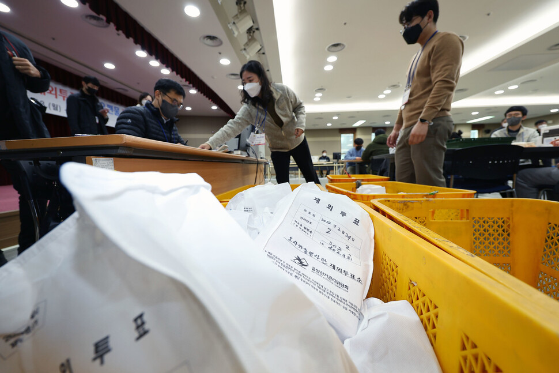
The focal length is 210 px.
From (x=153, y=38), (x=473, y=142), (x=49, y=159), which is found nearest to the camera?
(x=49, y=159)

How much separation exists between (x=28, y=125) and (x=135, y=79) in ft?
14.3

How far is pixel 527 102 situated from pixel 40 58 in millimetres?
12667

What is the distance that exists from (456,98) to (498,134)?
3.75 m

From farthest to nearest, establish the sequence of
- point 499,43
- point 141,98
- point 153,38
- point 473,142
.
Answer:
point 499,43 > point 153,38 > point 141,98 > point 473,142

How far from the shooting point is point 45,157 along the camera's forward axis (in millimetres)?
597

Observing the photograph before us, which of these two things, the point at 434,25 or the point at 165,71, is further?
the point at 165,71

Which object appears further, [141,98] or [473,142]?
[141,98]

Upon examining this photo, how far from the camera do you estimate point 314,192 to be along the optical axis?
1.34ft

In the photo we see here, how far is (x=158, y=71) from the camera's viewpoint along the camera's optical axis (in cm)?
401

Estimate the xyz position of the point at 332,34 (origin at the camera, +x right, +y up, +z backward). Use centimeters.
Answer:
(79, 226, -311)

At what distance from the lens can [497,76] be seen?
441cm

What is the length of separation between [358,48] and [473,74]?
2642 mm

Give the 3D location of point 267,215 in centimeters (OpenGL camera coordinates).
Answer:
(-3, -7, -47)

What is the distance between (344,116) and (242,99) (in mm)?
6798

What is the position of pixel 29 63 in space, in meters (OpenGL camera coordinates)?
(-1.24, 0.61, -1.04)

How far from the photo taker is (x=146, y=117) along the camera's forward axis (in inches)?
57.0

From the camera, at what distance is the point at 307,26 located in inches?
116

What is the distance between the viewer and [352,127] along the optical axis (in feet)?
31.5

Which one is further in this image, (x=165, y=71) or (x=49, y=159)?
(x=165, y=71)

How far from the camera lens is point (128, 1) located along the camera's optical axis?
6.95 ft

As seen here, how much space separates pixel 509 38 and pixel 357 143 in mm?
2811

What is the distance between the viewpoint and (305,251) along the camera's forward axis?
0.32 metres
